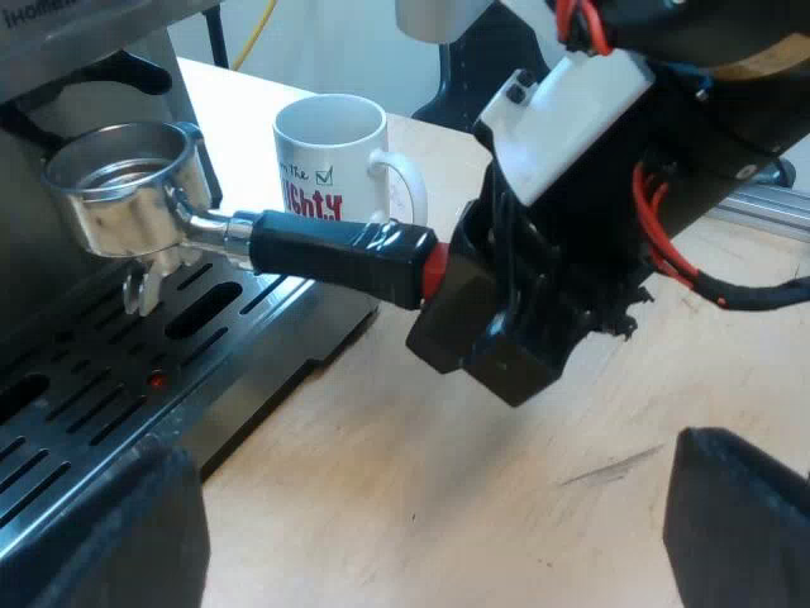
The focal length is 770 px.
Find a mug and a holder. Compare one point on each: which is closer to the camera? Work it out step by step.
Mug: pixel (330, 158), depth ~ 52.0 cm
Holder: pixel (272, 243), depth ~ 32.1 cm
Compare the depths: 32.1 < 52.0
Answer: holder
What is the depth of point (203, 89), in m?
0.800
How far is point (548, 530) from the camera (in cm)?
40.0
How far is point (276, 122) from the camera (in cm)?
54.3
